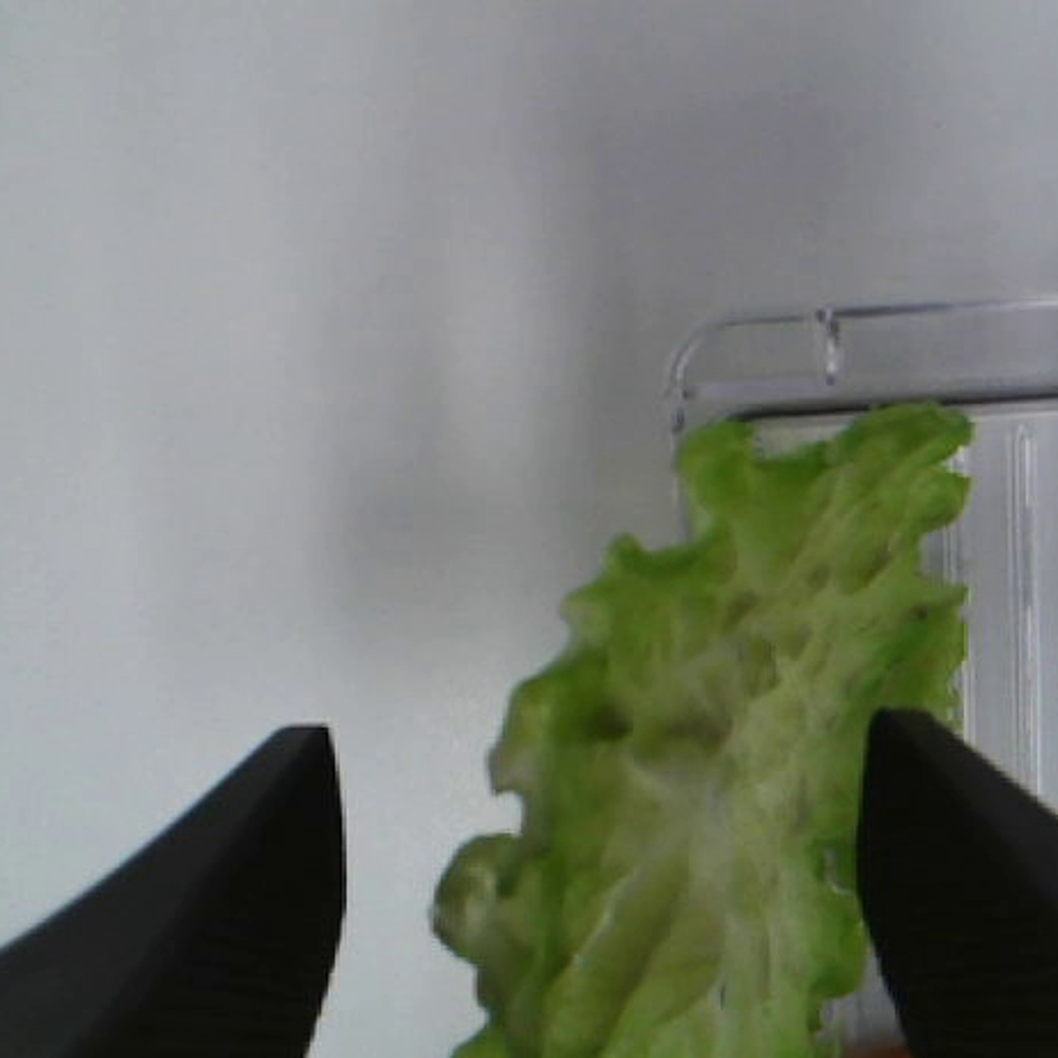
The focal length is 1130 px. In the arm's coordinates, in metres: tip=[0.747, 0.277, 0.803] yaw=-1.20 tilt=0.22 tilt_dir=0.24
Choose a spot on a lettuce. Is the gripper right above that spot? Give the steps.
Lettuce: pixel (659, 939)
Spot straight below the gripper: (592, 798)
Gap right in the picture: about 0.009 m
Gap up in the picture: about -0.018 m
Picture right, in the arm's axes = (cos(yaw), sin(yaw)) = (cos(-1.20), sin(-1.20)) = (0.362, -0.932)
Picture up, in the arm's axes = (-sin(yaw), cos(yaw)) = (0.932, 0.362)
Move = gap right * picture right + gap up * picture up = 0.009 * (0.362, -0.932) + (-0.018) * (0.932, 0.362) = (-0.014, -0.015) m
Goal = tip + move = (0.747, 0.277) + (-0.014, -0.015) = (0.733, 0.262) m
Length of the move = sqrt((-0.014)^2 + (-0.015)^2) = 0.021 m
Lined up (within 0.02 m)? 0.021 >= 0.02, so no
